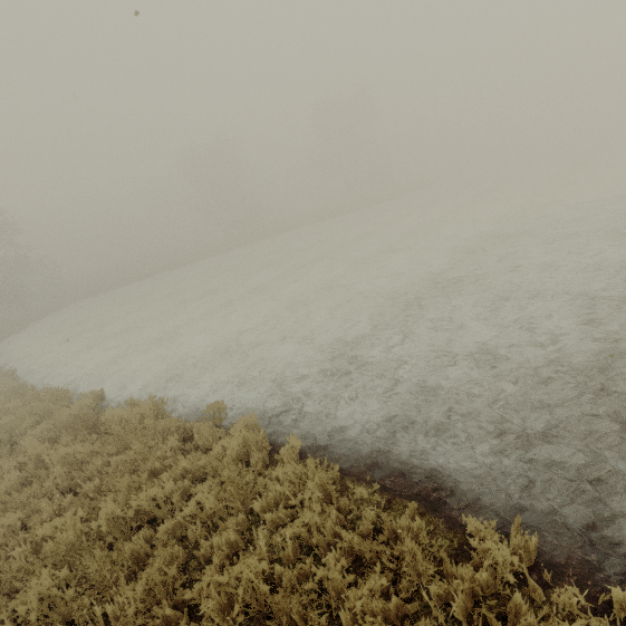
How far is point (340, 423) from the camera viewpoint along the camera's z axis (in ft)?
20.5

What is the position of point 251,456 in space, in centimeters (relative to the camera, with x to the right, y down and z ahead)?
(-99, 234, 577)

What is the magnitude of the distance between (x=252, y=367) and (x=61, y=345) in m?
17.9

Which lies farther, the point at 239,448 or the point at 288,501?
the point at 239,448

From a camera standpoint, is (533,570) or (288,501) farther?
(288,501)

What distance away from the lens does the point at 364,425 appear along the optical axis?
235 inches

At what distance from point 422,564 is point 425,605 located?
0.37m

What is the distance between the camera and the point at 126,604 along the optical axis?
3840mm

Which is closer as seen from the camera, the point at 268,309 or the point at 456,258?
the point at 456,258

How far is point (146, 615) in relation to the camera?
3.73 metres

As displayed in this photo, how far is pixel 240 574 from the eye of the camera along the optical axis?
3.55m

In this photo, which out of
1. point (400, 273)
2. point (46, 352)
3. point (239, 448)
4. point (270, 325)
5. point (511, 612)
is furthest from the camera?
point (46, 352)

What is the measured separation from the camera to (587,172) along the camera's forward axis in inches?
923

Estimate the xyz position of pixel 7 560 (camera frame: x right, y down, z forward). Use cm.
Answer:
(-408, 332, 488)

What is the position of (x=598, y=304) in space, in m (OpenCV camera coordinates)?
(6.03, -0.19, 7.25)

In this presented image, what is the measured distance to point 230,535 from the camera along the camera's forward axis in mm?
4280

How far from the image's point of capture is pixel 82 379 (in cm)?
1350

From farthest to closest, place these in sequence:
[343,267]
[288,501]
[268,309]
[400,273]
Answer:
1. [343,267]
2. [268,309]
3. [400,273]
4. [288,501]

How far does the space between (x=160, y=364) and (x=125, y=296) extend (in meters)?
26.2

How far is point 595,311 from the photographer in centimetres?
702
